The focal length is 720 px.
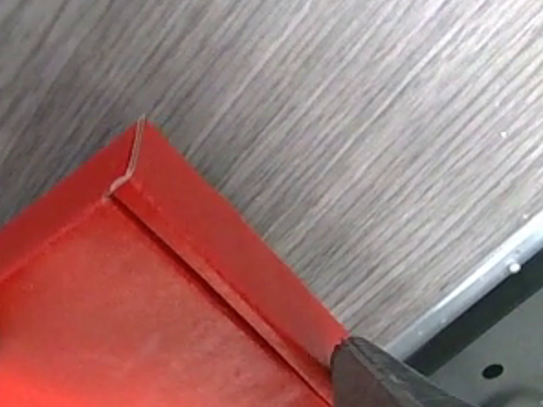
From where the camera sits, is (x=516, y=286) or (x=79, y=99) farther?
(x=516, y=286)

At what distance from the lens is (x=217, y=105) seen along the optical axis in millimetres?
167

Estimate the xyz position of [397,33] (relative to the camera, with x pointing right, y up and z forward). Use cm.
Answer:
(2.7, 3.7, 16.7)

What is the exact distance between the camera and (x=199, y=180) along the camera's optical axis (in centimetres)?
16.2

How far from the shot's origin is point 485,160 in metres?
0.188

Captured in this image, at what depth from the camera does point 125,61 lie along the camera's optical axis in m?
0.158

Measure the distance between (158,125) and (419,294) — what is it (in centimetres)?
8.9

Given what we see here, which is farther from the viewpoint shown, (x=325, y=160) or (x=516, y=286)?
(x=516, y=286)

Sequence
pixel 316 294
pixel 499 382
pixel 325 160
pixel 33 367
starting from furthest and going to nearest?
pixel 499 382
pixel 316 294
pixel 325 160
pixel 33 367

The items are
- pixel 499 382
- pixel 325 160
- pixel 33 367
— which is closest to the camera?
pixel 33 367

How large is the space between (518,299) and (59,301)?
129 millimetres

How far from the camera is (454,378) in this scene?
0.706 feet

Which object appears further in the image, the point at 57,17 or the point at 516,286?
the point at 516,286

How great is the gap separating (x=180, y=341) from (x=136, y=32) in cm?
6.7

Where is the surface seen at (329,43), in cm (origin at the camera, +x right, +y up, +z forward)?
(1.2, 3.5, 16.5)

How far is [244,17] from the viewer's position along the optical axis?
15.9 centimetres

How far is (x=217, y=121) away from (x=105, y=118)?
0.026 metres

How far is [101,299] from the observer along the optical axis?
0.458ft

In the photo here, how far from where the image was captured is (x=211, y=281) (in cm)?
13.9

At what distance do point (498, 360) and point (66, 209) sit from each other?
13.9cm

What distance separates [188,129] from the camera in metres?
0.169

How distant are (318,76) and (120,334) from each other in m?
0.073

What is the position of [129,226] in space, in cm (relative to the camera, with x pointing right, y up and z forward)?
(-2.6, -0.4, 12.9)
